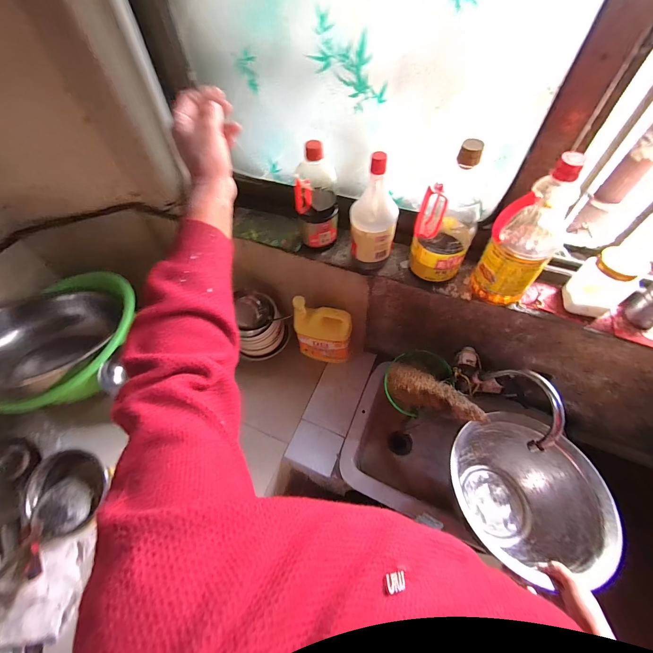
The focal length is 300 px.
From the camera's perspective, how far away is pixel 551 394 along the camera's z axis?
0.528 meters

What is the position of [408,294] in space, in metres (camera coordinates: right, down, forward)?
(0.184, -0.071, 0.665)

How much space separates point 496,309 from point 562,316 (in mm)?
113

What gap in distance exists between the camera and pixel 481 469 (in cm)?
70.9

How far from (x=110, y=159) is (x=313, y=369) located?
0.727 m

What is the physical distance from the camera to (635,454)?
75.3 cm

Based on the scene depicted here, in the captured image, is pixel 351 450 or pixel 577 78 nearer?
pixel 577 78

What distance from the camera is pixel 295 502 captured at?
258 mm

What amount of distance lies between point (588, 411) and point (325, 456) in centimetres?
66.1

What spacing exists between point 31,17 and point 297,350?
81.4 centimetres

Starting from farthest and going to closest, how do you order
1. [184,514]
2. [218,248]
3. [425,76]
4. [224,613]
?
[425,76]
[218,248]
[184,514]
[224,613]

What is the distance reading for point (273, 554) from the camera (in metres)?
0.200

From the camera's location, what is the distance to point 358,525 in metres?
0.268

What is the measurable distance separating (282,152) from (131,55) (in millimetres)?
288

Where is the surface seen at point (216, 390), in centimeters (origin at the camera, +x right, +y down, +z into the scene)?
(-12.2, 7.1, 33.1)

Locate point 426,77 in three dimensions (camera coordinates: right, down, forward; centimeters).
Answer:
(15.0, -37.2, 44.6)

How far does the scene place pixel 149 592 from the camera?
15.8 centimetres

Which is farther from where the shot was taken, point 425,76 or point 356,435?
point 356,435

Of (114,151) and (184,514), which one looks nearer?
(184,514)

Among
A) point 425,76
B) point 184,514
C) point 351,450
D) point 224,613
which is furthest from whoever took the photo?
point 351,450

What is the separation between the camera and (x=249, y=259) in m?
0.769

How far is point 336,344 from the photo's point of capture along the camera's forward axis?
0.764m

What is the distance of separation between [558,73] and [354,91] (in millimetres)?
283
